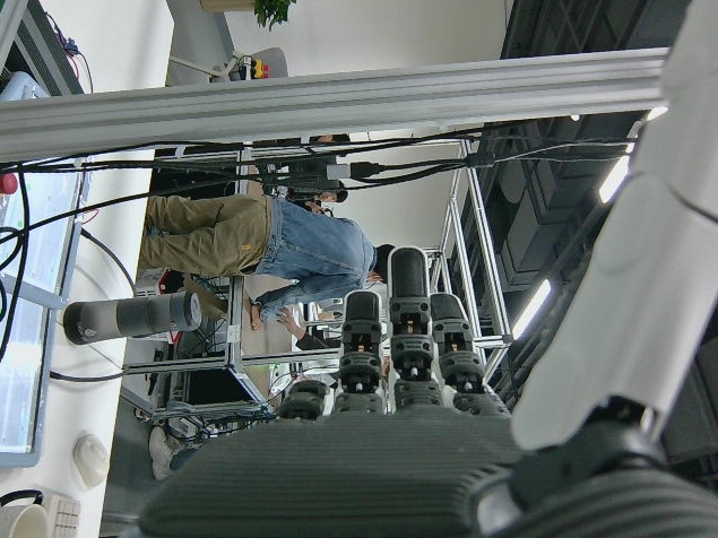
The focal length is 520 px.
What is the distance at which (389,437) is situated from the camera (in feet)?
0.417

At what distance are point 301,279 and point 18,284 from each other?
1.923 m

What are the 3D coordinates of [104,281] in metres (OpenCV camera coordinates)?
(-0.527, 0.027, 1.088)

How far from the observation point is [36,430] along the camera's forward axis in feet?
2.567

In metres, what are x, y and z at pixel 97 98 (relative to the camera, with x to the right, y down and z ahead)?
(-0.266, -0.174, 0.536)

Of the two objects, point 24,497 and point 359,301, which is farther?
point 24,497

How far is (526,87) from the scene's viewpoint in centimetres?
52.7

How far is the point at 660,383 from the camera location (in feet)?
0.353

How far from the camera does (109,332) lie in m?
0.948

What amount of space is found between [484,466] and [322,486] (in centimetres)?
3.7

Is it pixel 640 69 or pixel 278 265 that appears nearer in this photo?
pixel 640 69

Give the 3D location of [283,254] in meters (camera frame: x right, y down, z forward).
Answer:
(-0.340, -0.063, 2.356)

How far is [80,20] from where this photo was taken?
1.087 m

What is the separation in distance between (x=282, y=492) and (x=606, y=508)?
6.3 centimetres

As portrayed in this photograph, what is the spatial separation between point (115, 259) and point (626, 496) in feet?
3.555

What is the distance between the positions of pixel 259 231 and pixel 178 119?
179.5 cm

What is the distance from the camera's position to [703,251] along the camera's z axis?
0.495 feet

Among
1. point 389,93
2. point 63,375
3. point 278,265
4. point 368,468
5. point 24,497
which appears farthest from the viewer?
point 278,265

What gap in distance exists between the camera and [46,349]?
2.734 feet

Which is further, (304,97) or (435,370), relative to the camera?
(304,97)

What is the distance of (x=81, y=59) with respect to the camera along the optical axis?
1.072 meters

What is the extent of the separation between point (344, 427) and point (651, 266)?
0.087 m

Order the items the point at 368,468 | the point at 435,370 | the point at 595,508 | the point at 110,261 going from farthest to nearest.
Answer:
the point at 110,261 > the point at 435,370 > the point at 368,468 > the point at 595,508
